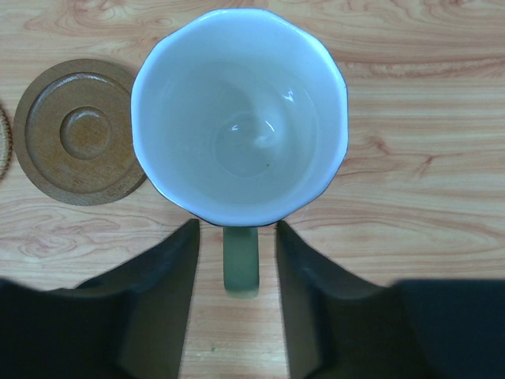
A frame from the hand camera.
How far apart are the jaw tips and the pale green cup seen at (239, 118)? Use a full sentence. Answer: The pale green cup lies roughly 5 centimeters from the fingertips.
